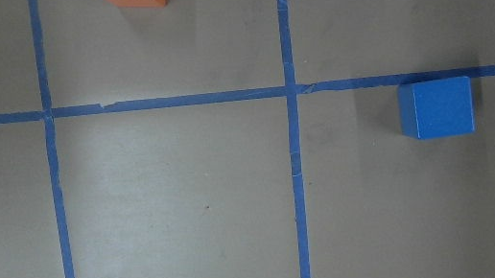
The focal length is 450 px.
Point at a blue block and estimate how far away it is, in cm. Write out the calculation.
Location: (436, 108)
Endpoints: (400, 113), (471, 104)
Span in pixels = √((471 − 400)² + (113 − 104)²) = 72 px
Physical span ≈ 6.0 cm
Depth = focal length × physical span ÷ span in pixels = 450 × 6.0 ÷ 72 = 37.5 cm
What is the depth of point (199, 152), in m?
0.45
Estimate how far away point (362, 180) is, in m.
0.44
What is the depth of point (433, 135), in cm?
38.6
